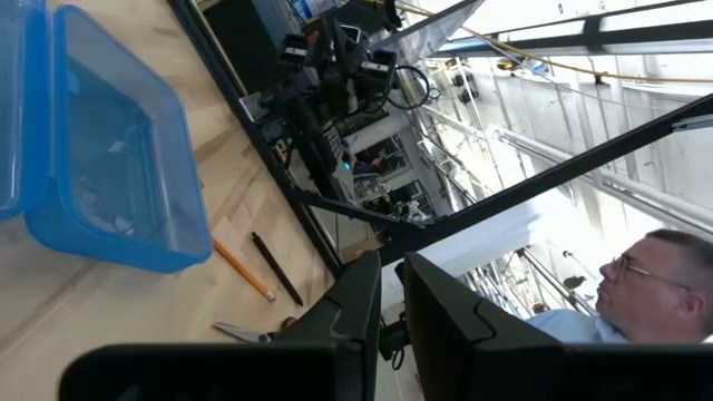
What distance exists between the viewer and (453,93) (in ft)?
12.111

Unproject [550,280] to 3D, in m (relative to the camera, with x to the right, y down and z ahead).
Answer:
(1.695, 0.679, 3.176)

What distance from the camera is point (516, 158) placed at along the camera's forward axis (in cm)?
352.6

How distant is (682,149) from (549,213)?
855 millimetres

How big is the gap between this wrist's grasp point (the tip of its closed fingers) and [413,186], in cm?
334.6

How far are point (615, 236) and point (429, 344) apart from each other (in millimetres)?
3553

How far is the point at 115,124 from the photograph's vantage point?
27.5 centimetres

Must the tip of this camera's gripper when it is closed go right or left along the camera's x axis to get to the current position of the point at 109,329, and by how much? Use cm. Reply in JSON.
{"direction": "left", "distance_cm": 15.1}

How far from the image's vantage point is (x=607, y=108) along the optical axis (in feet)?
7.557

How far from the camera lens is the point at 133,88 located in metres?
0.308

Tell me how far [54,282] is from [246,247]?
20.1 cm

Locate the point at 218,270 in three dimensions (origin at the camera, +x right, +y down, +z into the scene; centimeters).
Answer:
(-12.5, 5.9, 32.0)

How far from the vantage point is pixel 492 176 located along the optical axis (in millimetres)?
3551

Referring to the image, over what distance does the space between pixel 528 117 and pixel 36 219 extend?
11.748 feet

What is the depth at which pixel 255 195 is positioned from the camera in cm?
46.1

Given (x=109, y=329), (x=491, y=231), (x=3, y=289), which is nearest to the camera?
(x=3, y=289)

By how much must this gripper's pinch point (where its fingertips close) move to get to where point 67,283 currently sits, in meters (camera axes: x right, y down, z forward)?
(-0.165, 0.023, 0.080)

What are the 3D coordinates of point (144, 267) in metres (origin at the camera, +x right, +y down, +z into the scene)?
(-0.143, 0.043, 0.238)

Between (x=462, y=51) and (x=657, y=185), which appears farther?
(x=462, y=51)

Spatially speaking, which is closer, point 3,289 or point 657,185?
point 3,289

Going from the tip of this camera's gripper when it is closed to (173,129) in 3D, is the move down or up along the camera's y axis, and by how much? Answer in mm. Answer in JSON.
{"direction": "up", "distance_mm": 86}

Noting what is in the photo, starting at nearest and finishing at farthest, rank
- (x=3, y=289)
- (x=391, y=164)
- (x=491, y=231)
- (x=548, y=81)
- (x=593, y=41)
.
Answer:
(x=3, y=289) < (x=593, y=41) < (x=491, y=231) < (x=548, y=81) < (x=391, y=164)

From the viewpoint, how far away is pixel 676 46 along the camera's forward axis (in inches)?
50.14

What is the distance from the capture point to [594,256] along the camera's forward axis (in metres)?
3.060

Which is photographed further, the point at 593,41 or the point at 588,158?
the point at 593,41

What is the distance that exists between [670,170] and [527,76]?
4.226ft

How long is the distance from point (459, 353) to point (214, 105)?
47.5 centimetres
